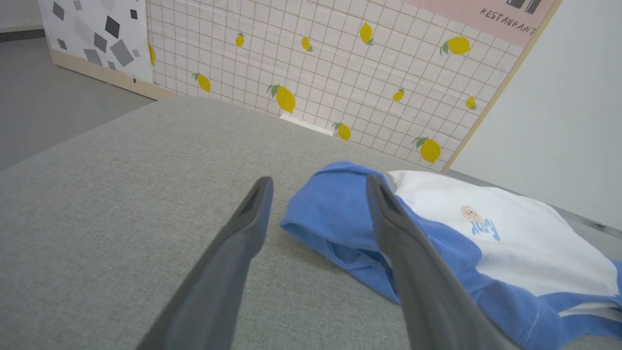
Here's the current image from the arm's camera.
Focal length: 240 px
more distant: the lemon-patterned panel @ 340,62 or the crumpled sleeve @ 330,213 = lemon-patterned panel
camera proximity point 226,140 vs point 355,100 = point 226,140
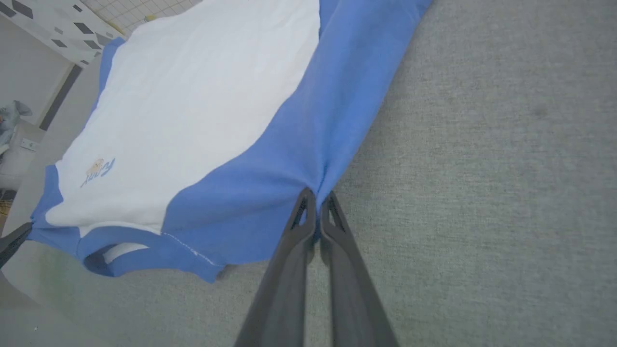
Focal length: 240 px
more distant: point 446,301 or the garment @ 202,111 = garment @ 202,111
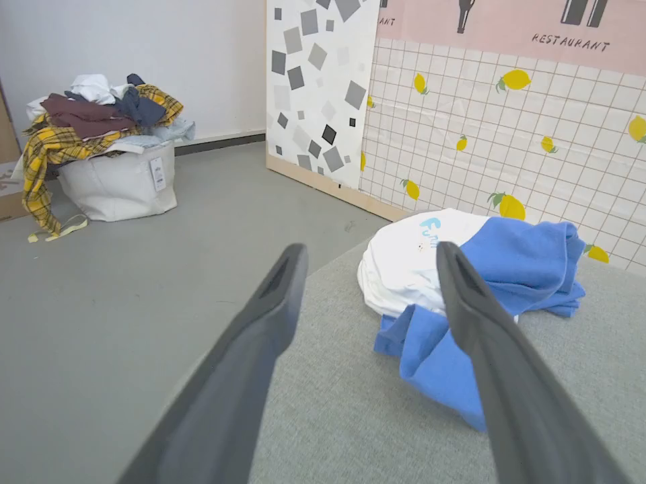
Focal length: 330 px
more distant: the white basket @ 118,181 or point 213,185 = point 213,185
